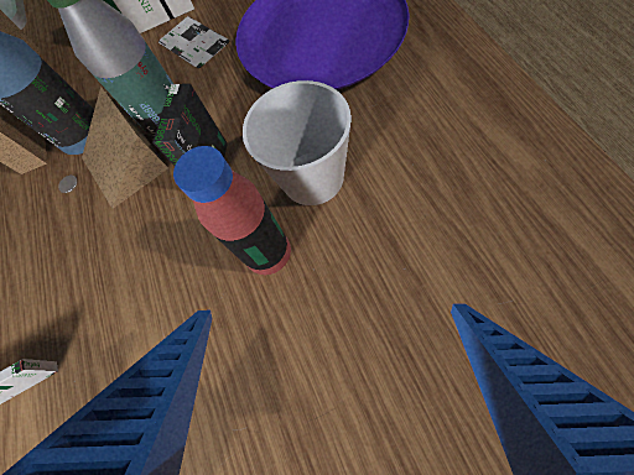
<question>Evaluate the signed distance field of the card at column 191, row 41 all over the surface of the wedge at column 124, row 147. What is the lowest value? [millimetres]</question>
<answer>98mm.</answer>
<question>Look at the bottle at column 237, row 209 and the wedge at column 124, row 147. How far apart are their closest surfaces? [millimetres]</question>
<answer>130mm.</answer>
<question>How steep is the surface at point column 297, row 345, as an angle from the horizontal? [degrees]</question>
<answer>0 deg.</answer>
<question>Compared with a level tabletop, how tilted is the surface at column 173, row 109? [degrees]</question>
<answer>0 deg.</answer>
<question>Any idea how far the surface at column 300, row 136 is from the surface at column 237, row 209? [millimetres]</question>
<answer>143mm.</answer>
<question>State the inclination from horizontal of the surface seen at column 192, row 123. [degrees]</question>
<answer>90 deg.</answer>
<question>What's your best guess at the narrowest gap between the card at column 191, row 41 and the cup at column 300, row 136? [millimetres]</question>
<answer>185mm.</answer>
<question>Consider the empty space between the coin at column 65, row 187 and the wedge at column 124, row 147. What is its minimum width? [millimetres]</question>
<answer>15mm.</answer>
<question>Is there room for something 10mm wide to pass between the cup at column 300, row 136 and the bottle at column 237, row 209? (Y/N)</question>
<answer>Y.</answer>
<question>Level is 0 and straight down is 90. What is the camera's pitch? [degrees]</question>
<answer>66 deg.</answer>
